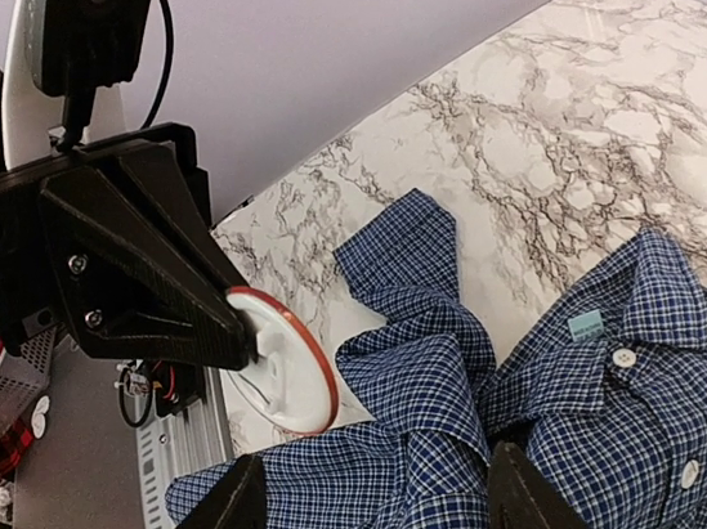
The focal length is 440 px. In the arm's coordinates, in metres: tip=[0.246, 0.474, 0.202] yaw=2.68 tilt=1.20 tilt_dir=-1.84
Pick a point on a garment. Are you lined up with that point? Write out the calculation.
Garment: at (657, 415)
Going straight down, the gripper lands at: (515, 519)
Gap right in the image ≈ 0.082 m
Gap up in the image ≈ 0.023 m
Image right, in the arm's axes = (cos(yaw), sin(yaw)) = (cos(2.68), sin(2.68)) = (-0.895, 0.445)
Image up, in the arm's axes = (-sin(yaw), cos(yaw)) = (-0.445, -0.895)
Move = gap right · image right + gap up · image up = 0.082 · (-0.895, 0.445) + 0.023 · (-0.445, -0.895) = (-0.084, 0.016) m
Goal = tip + move = (0.246, 0.474) + (-0.084, 0.016) = (0.162, 0.490) m
Length of the move = √((-0.084)² + 0.016²) = 0.086 m
Lined up (within 0.02 m)? 0.086 ≥ 0.02, so no
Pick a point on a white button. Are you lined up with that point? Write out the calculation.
White button: at (692, 469)
Going straight down, the gripper lands at: (515, 519)
Gap right in the image ≈ 0.093 m
Gap up in the image ≈ -0.004 m
Image right, in the arm's axes = (cos(yaw), sin(yaw)) = (cos(2.68), sin(2.68)) = (-0.895, 0.445)
Image up, in the arm's axes = (-sin(yaw), cos(yaw)) = (-0.445, -0.895)
Move = gap right · image right + gap up · image up = 0.093 · (-0.895, 0.445) + (-0.004) · (-0.445, -0.895) = (-0.081, 0.045) m
Goal = tip + move = (0.246, 0.474) + (-0.081, 0.045) = (0.165, 0.519) m
Length of the move = √((-0.081)² + 0.045²) = 0.093 m
Lined up (within 0.02 m)? 0.093 ≥ 0.02, so no
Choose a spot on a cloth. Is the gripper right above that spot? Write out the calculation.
Cloth: at (350, 494)
Going straight down, the gripper lands at: (515, 519)
Gap right in the image ≈ -0.104 m
Gap up in the image ≈ 0.027 m
Image right, in the arm's axes = (cos(yaw), sin(yaw)) = (cos(2.68), sin(2.68)) = (-0.895, 0.445)
Image up, in the arm's axes = (-sin(yaw), cos(yaw)) = (-0.445, -0.895)
Move = gap right · image right + gap up · image up = -0.104 · (-0.895, 0.445) + 0.027 · (-0.445, -0.895) = (0.081, -0.070) m
Goal = tip + move = (0.246, 0.474) + (0.081, -0.070) = (0.327, 0.404) m
Length of the move = √(0.081² + (-0.070)²) = 0.107 m
Lined up (within 0.02 m)? 0.107 ≥ 0.02, so no
